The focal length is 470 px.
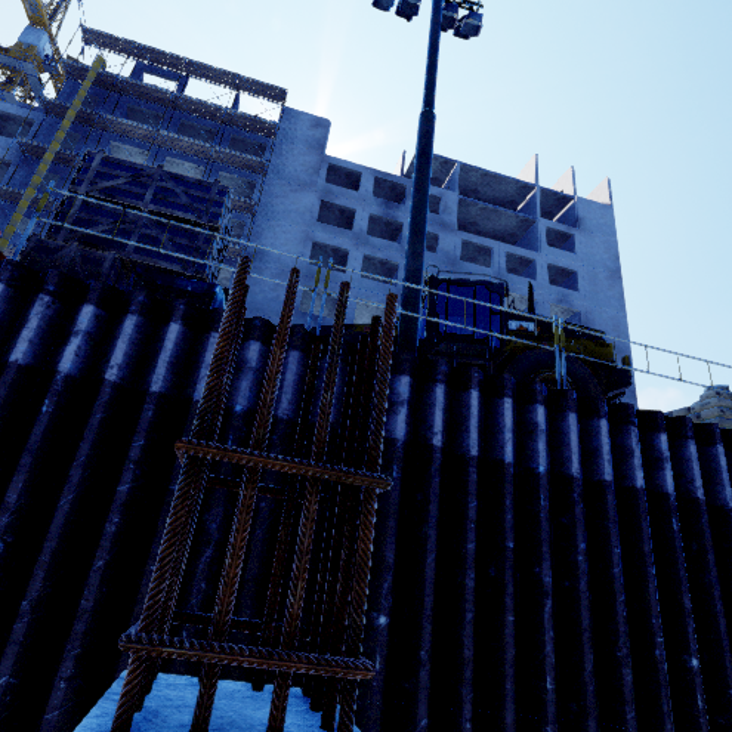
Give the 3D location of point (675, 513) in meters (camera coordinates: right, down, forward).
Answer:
(4.21, 2.01, 6.71)

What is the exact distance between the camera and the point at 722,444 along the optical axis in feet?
24.3

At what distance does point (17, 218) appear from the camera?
2733 centimetres

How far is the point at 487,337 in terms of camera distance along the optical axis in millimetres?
11192

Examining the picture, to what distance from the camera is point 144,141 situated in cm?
3460

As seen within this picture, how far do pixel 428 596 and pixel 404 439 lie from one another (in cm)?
179

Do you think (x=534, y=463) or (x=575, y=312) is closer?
(x=534, y=463)

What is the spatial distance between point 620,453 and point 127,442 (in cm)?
654

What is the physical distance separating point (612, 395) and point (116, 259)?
9993mm

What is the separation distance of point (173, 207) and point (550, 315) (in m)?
40.2

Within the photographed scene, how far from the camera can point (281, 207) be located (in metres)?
35.9

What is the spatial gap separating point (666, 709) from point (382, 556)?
375 centimetres

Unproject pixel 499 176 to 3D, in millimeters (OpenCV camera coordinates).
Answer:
(12173, -17482, 44166)

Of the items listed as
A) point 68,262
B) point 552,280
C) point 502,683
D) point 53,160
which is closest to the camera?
point 502,683

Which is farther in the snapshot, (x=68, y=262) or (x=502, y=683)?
(x=68, y=262)

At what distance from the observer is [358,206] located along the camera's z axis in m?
38.0

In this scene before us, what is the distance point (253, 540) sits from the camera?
5067mm

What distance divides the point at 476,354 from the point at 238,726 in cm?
1032

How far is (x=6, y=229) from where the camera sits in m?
26.9

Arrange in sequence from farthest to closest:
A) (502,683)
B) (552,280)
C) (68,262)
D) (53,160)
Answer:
(552,280), (53,160), (68,262), (502,683)

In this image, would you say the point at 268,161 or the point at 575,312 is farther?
the point at 575,312

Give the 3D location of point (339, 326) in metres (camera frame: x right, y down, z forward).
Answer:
(-0.08, -0.11, 1.32)

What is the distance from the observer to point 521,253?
4098 centimetres
